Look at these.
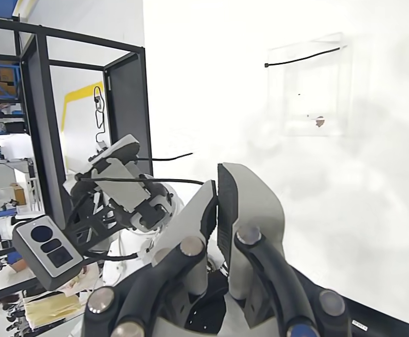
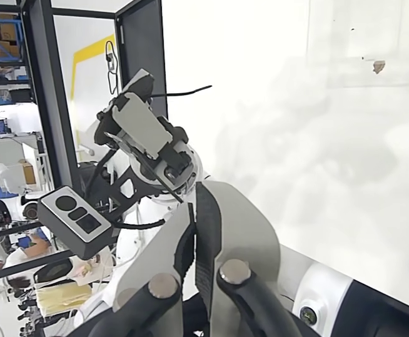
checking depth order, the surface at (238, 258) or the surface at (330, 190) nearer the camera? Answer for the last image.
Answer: The surface at (238, 258)
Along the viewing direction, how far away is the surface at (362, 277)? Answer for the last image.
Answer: 35.4 cm
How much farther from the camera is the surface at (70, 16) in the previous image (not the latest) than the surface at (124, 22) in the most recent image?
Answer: 120.5 cm
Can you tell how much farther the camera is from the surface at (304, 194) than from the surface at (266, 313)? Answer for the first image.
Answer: 27.2 cm
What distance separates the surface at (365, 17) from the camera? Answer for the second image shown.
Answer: 30.6 cm
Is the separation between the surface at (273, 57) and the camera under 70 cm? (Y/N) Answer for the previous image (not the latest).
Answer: Y
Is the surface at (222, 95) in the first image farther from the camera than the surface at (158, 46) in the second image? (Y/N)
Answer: N
